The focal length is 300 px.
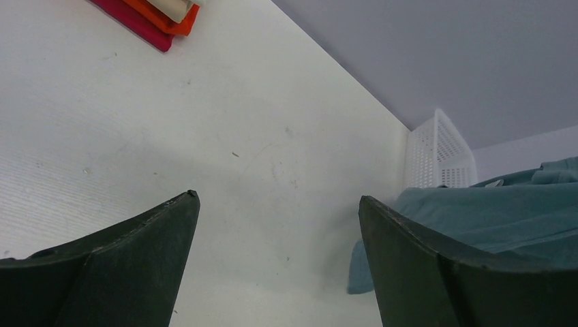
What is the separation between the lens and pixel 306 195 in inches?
21.13

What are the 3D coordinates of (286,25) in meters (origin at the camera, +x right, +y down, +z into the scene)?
(-0.002, -0.296, 0.613)

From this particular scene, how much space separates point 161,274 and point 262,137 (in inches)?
15.76

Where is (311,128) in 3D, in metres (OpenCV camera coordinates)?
(0.049, -0.078, 0.590)

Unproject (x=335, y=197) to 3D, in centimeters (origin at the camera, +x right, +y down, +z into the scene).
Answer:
(9.5, 6.0, 58.9)

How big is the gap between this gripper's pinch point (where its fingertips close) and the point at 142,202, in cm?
26.2

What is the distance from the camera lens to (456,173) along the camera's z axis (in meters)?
0.859

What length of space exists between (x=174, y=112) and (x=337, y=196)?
34.6cm

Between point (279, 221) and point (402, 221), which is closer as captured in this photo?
point (402, 221)

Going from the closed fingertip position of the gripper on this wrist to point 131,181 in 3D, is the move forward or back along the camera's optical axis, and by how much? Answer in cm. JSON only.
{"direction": "forward", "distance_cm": 19.7}

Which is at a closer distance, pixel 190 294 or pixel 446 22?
pixel 190 294

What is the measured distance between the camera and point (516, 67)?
651mm

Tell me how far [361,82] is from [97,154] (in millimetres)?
637

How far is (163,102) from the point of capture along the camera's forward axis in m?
0.396

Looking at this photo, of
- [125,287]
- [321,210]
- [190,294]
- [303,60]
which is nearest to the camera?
[125,287]

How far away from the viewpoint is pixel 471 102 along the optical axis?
2.490ft

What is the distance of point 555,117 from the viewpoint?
749 millimetres

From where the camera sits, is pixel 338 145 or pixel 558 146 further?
pixel 558 146

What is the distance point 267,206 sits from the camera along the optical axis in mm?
472

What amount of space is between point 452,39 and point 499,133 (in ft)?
1.221

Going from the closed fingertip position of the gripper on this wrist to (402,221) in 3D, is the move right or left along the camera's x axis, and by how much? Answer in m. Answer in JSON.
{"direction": "right", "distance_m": 0.046}

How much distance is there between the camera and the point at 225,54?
0.488m

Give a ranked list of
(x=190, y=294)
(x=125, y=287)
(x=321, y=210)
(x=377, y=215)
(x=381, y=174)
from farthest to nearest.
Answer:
1. (x=381, y=174)
2. (x=321, y=210)
3. (x=190, y=294)
4. (x=377, y=215)
5. (x=125, y=287)

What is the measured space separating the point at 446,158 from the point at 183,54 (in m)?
0.769

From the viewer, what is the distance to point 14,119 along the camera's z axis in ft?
0.946

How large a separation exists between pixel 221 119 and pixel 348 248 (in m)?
0.346

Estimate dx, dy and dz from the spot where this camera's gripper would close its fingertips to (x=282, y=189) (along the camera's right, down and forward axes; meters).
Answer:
(-0.003, 0.020, 0.352)
